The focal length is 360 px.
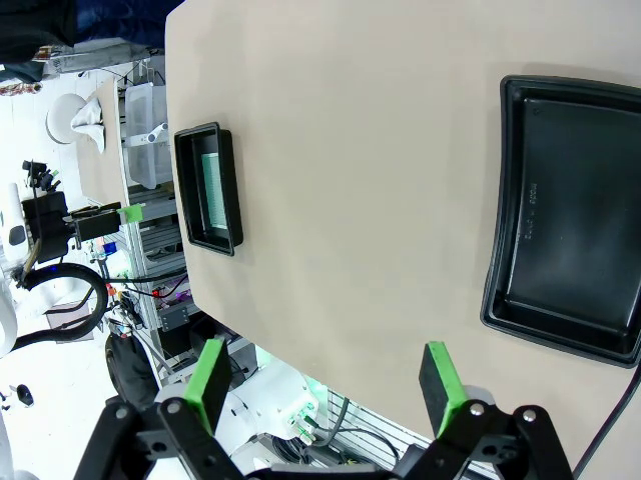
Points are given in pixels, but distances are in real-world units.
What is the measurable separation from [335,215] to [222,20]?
1.084 feet

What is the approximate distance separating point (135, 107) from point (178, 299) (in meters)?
1.060

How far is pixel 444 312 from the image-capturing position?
324 mm

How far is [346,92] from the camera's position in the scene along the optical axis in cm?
32.9

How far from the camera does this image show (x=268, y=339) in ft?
1.816

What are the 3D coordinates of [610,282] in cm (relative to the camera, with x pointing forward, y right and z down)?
(20.6, 21.9, 2.4)

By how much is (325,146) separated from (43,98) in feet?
9.549

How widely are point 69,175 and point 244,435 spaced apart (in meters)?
2.470

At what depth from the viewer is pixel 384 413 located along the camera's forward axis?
41.9 cm

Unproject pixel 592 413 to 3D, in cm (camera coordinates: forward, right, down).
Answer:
(23.1, 24.6, 14.7)

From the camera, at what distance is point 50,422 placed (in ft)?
6.976

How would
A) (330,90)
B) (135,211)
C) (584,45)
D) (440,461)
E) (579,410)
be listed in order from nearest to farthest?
(440,461), (584,45), (579,410), (330,90), (135,211)

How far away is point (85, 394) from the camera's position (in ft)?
7.736

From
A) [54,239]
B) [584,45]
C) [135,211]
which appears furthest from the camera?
[135,211]

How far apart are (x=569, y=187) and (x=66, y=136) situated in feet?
6.165

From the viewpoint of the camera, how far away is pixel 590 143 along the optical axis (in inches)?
7.65

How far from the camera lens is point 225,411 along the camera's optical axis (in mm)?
651

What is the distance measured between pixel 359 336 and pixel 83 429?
10.395ft

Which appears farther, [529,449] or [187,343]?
[187,343]

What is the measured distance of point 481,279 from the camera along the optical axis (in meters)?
0.289

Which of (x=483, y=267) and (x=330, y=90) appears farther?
(x=330, y=90)

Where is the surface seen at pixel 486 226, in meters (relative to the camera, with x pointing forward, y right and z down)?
(0.274, 0.137, -0.020)

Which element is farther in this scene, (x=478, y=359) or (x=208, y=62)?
(x=208, y=62)
